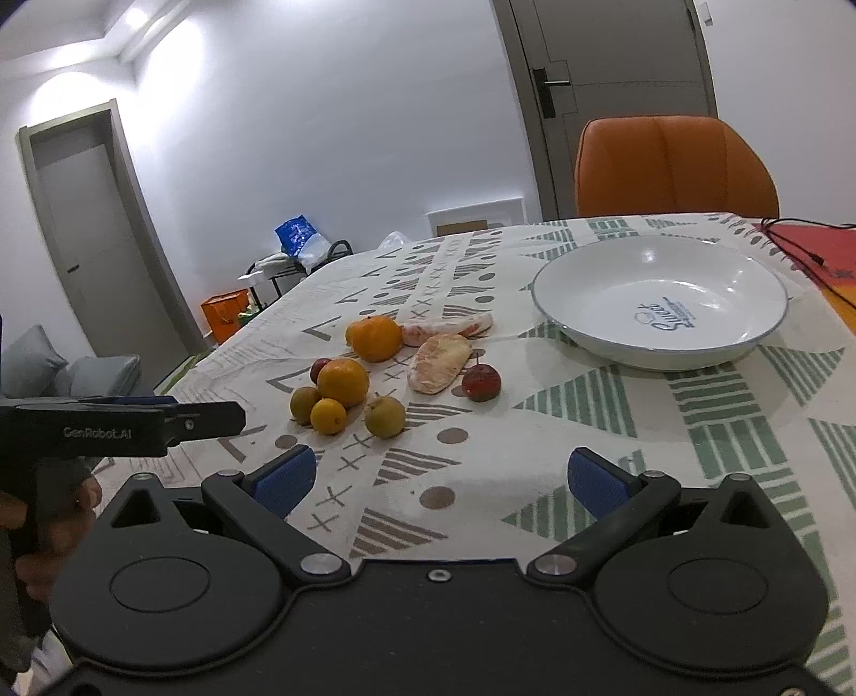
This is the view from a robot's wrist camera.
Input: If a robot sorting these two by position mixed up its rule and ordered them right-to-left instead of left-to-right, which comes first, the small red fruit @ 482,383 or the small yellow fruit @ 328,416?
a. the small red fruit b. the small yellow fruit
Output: a
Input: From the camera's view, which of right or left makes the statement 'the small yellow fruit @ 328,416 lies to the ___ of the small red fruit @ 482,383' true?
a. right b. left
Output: b
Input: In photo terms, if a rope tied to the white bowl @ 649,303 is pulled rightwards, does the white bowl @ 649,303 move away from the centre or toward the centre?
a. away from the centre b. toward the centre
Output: a
